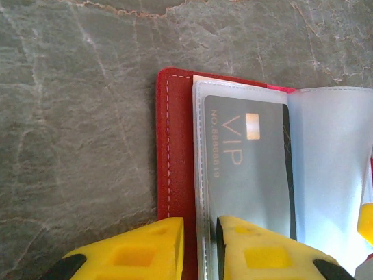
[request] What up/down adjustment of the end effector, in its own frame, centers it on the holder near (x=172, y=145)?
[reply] 2.7 centimeters up.
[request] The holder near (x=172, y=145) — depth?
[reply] 9.5 centimeters.
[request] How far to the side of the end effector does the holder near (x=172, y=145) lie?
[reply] 0.9 centimeters left.
